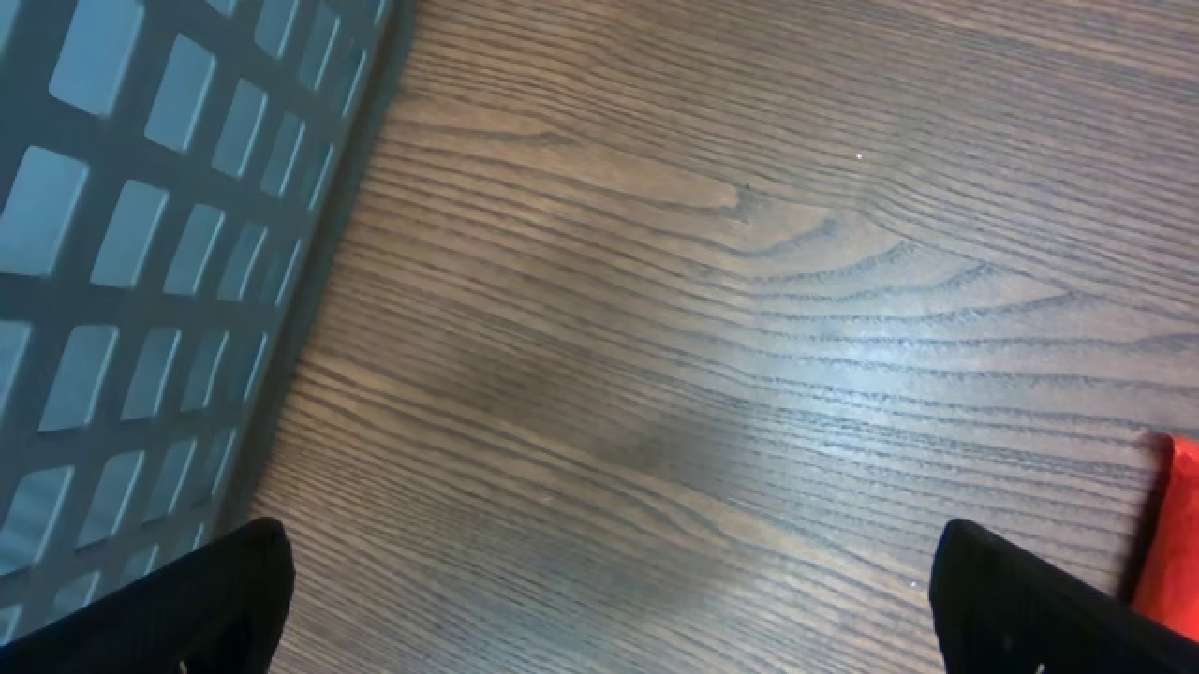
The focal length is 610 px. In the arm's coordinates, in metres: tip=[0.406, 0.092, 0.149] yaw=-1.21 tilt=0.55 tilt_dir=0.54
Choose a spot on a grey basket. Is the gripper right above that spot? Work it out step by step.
Grey basket: at (193, 113)
Going straight down, the gripper lands at: (641, 451)
Gap right in the picture: about -0.106 m
Gap up in the picture: about 0.093 m
Picture right, in the arm's axes = (cos(yaw), sin(yaw)) = (cos(-1.21), sin(-1.21)) = (0.353, -0.936)
Picture up, in the arm's axes = (-sin(yaw), cos(yaw)) = (0.936, 0.353)
Move = gap right * picture right + gap up * picture up = -0.106 * (0.353, -0.936) + 0.093 * (0.936, 0.353) = (0.050, 0.132) m
Target = tip + move = (0.406, 0.092) + (0.050, 0.132) = (0.456, 0.224) m
Distance to move = sqrt(0.050^2 + 0.132^2) = 0.141 m
Lined up (within 0.02 m)? 0.141 >= 0.02, so no
